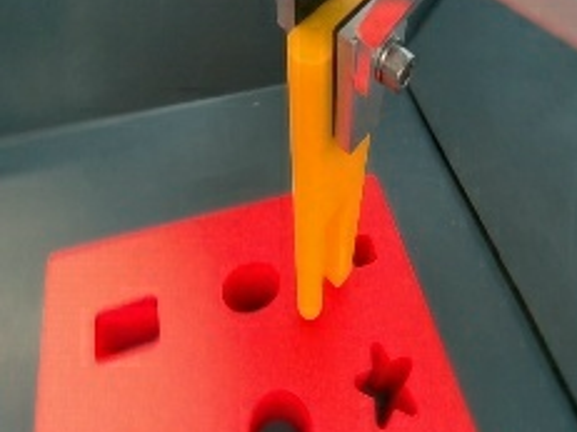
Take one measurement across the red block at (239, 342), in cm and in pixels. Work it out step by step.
Real size ≈ 23.5 cm
Edges: (43, 342), (440, 342)
Size in pixels = 440 − 43 = 397 px
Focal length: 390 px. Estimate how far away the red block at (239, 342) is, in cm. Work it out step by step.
Distance = focal length × real size ÷ size in pixels = 390 × 23.5 ÷ 397 = 23.1 cm
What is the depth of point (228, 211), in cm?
27.4
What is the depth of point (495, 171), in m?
0.349
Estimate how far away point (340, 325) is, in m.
0.244
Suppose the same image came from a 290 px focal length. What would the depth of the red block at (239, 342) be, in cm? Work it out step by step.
Distance = focal length × real size ÷ size in pixels = 290 × 23.5 ÷ 397 = 17.2 cm
